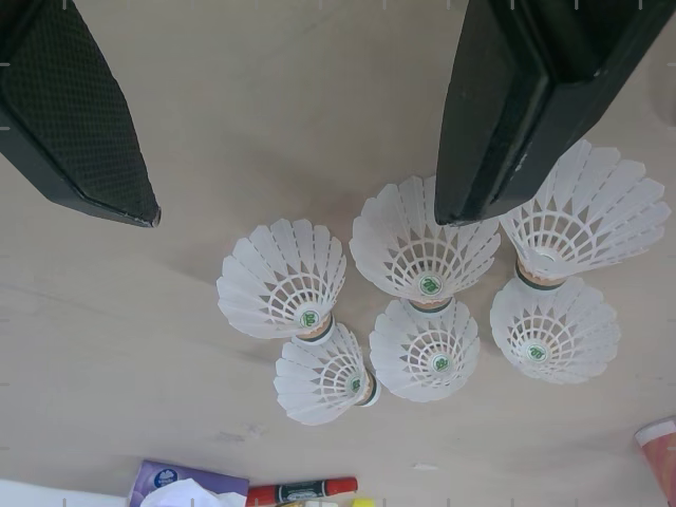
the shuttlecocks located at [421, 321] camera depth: 0.240 metres
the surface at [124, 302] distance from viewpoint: 0.248 metres
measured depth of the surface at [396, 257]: 0.190 metres
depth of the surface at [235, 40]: 0.141 metres
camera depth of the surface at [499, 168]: 0.066 metres
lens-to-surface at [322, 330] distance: 0.237 metres
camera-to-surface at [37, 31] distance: 0.062 metres
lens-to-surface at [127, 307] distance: 0.251 metres
